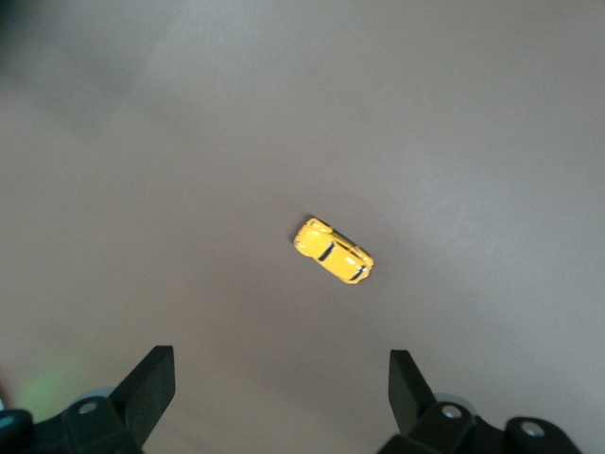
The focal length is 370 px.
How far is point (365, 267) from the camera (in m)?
0.462
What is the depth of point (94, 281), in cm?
48.7
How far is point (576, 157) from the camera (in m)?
0.456
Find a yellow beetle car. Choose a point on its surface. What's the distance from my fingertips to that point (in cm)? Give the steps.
Where the fingertips would meet: at (282, 369), depth ~ 16.4 cm
Yellow beetle car: at (318, 241), depth ~ 45.3 cm
Forward = object depth - fingertip depth = 45.3 - 16.4 = 28.9 cm
Right of the fingertips ~ 2.6 cm
Down from the fingertips ~ -4.9 cm
Total distance = sqrt(forward**2 + right**2 + down**2) = sqrt(28.9**2 + 2.6**2 + (-4.9)**2) = 29.4 cm
